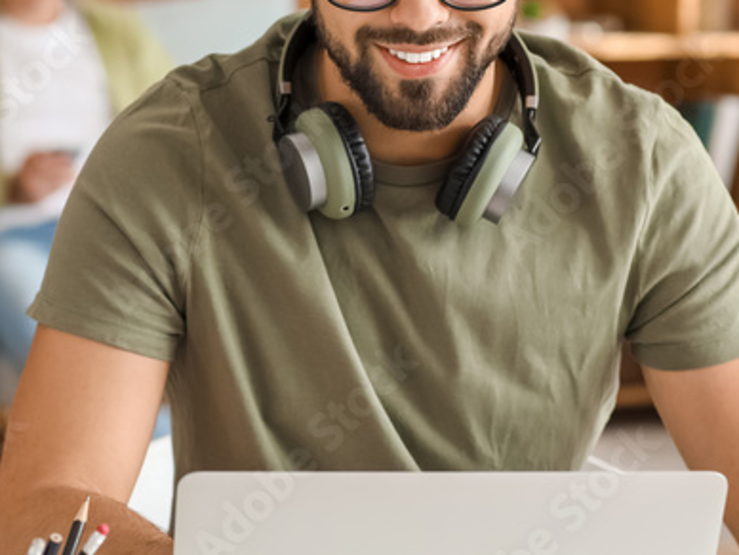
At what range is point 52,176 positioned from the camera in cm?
394

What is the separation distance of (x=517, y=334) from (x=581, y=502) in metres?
0.55

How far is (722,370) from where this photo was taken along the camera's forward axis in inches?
67.7

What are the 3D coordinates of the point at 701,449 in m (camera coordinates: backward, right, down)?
(-1.73, 0.27, 0.14)

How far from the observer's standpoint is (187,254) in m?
1.67

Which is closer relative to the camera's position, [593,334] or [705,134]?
[593,334]

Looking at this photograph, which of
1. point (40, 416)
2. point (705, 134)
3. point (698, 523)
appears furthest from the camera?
point (705, 134)

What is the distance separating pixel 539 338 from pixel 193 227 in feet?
0.97

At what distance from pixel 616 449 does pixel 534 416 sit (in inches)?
111

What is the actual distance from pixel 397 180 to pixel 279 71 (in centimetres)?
15

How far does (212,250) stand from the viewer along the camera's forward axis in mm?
1681

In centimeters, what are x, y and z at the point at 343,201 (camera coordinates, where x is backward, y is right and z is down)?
(-166, -2, -6)

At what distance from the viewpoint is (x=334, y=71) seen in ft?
5.77

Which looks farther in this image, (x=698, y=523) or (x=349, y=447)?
(x=349, y=447)

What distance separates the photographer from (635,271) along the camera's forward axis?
68.5 inches

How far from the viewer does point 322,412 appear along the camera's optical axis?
169 centimetres

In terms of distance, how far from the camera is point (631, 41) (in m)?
4.67

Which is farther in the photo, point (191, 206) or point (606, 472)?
point (191, 206)

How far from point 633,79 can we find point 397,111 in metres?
3.32

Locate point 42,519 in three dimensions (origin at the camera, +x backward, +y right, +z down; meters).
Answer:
(-1.56, -0.24, 0.18)

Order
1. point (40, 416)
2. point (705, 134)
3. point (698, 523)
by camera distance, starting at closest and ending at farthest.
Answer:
point (698, 523)
point (40, 416)
point (705, 134)

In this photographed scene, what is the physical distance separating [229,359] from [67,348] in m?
0.13

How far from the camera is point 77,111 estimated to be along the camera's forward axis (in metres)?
4.09
